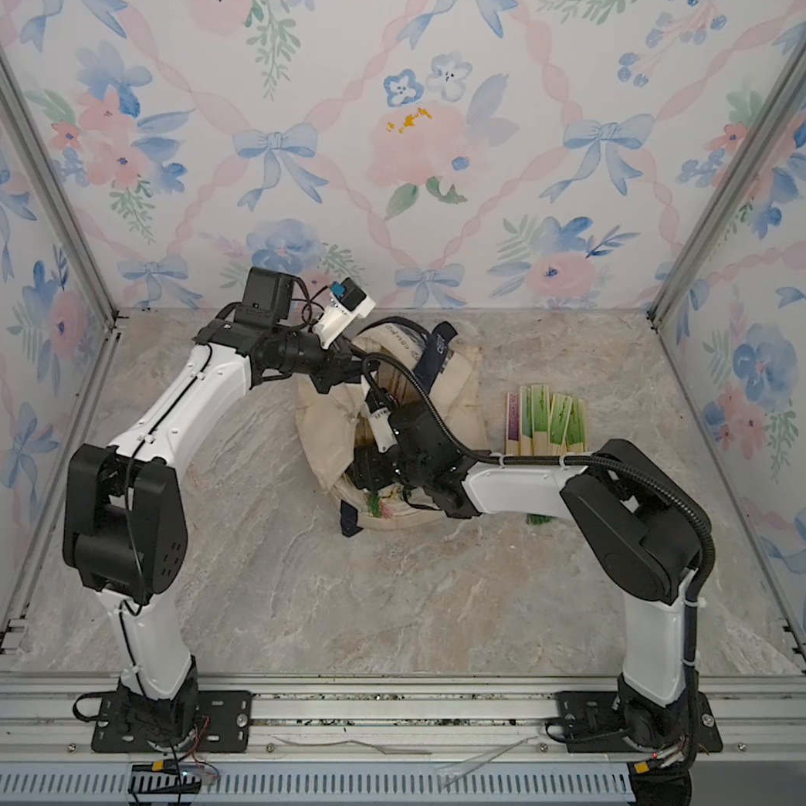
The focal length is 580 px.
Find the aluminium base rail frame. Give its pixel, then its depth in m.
(315, 743), 0.747 m
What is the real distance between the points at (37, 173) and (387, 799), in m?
1.069
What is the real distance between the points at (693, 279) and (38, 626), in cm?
131.4
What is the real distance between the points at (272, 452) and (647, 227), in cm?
82.9
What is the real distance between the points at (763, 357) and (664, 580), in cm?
65.6
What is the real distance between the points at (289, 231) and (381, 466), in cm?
51.3
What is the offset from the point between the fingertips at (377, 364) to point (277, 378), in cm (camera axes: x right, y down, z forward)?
-14.0, 2.0, -4.9
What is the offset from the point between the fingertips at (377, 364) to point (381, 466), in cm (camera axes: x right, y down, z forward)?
0.7, 15.3, 2.7
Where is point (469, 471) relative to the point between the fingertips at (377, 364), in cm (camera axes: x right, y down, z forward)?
10.9, 13.5, -11.6
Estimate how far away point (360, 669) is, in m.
0.803
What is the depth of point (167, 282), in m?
1.213
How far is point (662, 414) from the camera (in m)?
1.075
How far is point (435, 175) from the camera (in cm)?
104.5
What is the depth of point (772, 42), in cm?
85.4
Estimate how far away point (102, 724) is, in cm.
75.3
